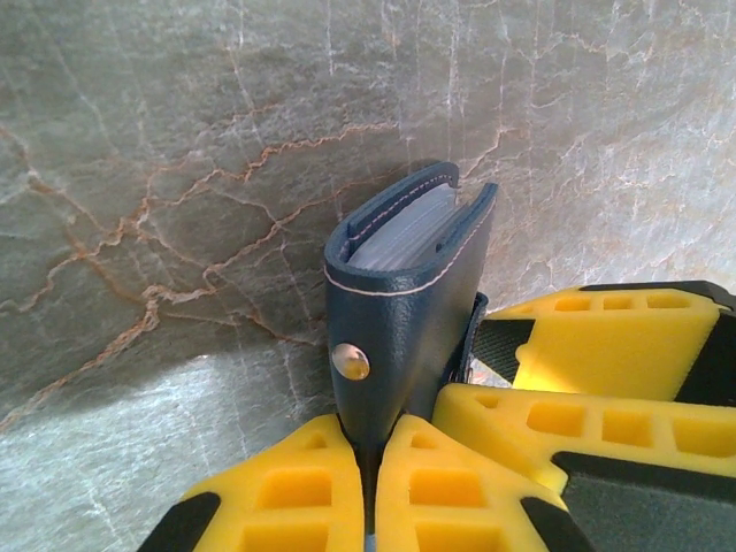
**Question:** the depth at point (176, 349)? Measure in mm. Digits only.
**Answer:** 97

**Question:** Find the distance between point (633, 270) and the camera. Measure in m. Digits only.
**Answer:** 0.245

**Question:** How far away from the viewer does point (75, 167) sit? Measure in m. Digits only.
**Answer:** 0.074

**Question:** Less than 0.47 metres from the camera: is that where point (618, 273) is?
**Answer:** yes

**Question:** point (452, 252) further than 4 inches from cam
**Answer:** no

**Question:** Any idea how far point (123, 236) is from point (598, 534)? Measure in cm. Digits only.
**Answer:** 9.7

